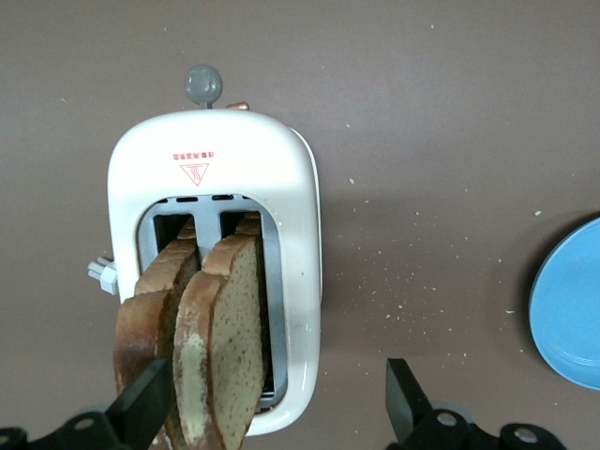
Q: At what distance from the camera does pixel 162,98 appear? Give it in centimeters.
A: 36.1 cm
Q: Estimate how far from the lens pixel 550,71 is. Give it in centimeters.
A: 34.6 cm
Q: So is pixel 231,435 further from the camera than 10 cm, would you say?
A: yes
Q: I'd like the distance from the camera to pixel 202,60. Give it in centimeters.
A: 35.3 cm
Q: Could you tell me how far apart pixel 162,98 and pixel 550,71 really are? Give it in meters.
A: 0.379 m
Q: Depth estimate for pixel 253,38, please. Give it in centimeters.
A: 34.8 cm
